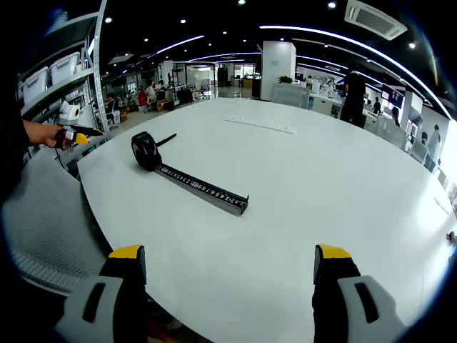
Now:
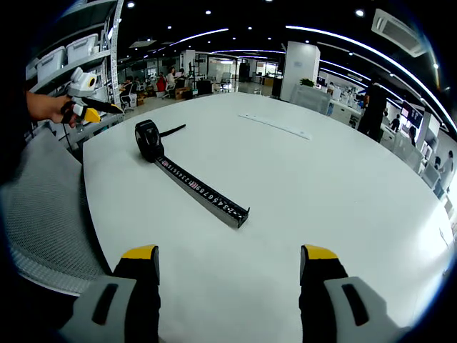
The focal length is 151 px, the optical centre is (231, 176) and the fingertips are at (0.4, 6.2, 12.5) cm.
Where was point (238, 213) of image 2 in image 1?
[239, 202]
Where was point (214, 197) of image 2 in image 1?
[216, 192]
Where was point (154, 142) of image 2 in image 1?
[152, 152]
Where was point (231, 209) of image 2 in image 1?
[233, 200]
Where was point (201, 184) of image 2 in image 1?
[201, 182]
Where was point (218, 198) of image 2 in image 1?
[219, 192]
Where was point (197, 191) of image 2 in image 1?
[199, 189]
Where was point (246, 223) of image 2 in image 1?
[248, 209]
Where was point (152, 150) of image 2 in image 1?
[151, 159]
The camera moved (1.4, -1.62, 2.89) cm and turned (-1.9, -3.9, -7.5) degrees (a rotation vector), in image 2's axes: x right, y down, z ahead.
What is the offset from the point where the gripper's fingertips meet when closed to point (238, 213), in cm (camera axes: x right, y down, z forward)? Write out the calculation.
In image 1: (239, 202)
Lens distortion: small
Corrected for the turn = (239, 202) rotated by (1.9, 3.9, 7.5) degrees = (246, 198)
Parallax in y = 198 - 213 = -15 px
Pixels from centre = 198 - 176 = 22 px
Depth = (focal length * move down - pixels from centre * move ahead) / parallax = (151 * (-1.62) - 22 * 2.89) / (-15) = (-244.62 - 63.58) / (-15) = -308.2 / (-15) = 20.5 cm
Right of the camera = (x - centre x) * depth / focal length = (238 - 231) * 20.5 / 151 = 1.0 cm
Down from the camera = (y - centre y) * depth / focal length = (213 - 176) * 20.5 / 151 = 5.0 cm
From the fingertips = (right, down, depth) - fingertips = (1.0, 5.0, 20.5) - (0.4, 6.2, 12.5) = (0.6, -1.2, 8.0) cm
Would closing now pinch that exact spot? no
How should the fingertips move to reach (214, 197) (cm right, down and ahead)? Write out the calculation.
In image 1: (216, 192)
Lens distortion: small
Corrected for the turn = (216, 192) rotated by (1.9, 3.9, 7.5) degrees = (225, 185)
Parallax in y = 185 - 197 = -12 px
Pixels from centre = 185 - 176 = 9 px
Depth = (focal length * move down - pixels from centre * move ahead) / parallax = (151 * (-1.62) - 9 * 2.89) / (-12) = (-244.62 - 26.01) / (-12) = -270.63 / (-12) = 22.6 cm
Right of the camera = (x - centre x) * depth / focal length = (214 - 231) * 22.6 / 151 = -2.5 cm
Down from the camera = (y - centre y) * depth / focal length = (197 - 176) * 22.6 / 151 = 3.1 cm
From the fingertips = (right, down, depth) - fingertips = (-2.5, 3.1, 22.6) - (0.4, 6.2, 12.5) = (-2.9, -3.1, 10.1) cm
Would closing now pinch that exact spot? no
